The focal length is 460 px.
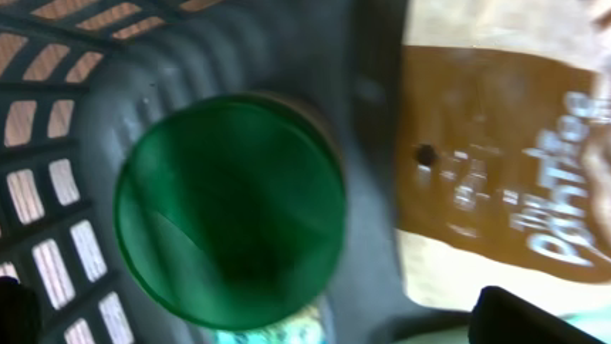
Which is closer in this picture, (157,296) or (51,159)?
(157,296)

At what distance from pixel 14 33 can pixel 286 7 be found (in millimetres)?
104

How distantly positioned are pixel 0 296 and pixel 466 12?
149 mm

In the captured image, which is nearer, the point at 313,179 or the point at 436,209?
the point at 313,179

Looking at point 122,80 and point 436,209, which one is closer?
point 436,209

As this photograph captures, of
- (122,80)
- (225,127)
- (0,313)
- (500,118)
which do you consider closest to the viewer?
(0,313)

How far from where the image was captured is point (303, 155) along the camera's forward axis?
12.0 centimetres

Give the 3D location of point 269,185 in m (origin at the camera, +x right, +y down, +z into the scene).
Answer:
(-0.010, 0.003, 0.122)

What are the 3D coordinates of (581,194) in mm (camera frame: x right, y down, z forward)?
(84, 6, 153)

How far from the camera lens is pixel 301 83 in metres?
0.20

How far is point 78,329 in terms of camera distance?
0.18m

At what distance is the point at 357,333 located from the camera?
220 millimetres

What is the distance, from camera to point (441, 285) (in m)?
0.19

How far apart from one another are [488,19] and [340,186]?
76 millimetres

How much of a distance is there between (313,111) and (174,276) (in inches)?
3.96

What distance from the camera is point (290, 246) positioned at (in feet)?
0.41

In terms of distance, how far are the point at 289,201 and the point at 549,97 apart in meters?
0.09

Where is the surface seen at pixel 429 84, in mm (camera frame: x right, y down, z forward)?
(40, -29, 155)

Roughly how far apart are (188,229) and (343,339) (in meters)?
0.12

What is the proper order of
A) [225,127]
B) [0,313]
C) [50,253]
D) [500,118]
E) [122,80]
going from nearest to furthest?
1. [0,313]
2. [225,127]
3. [500,118]
4. [50,253]
5. [122,80]

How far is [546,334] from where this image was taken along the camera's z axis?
80 mm

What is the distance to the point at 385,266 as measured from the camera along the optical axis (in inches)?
8.38

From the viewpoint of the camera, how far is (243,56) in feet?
0.65
